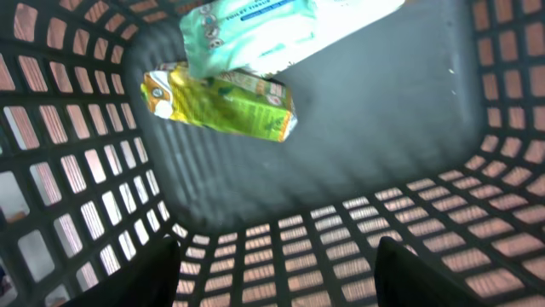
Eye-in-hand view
Question: tool tip to the green packet at pixel <237, 103>, distance please
Answer: Around 0.167 m to the green packet at pixel <237, 103>.

